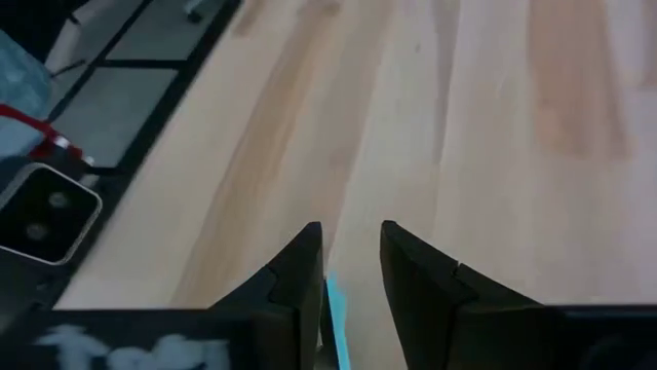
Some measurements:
the surface at (167, 228) → the surface at (220, 190) length	4 centimetres
the surface at (220, 190) distance from viewpoint	20 centimetres
the surface at (330, 104) depth (from camera)	22 centimetres
estimated depth of the surface at (541, 286)	14 centimetres
distance camera to the surface at (25, 65)	154 centimetres
the surface at (120, 232) depth value	19 centimetres
the surface at (67, 20) distance from lens	197 centimetres
depth at the surface at (167, 228)	19 centimetres
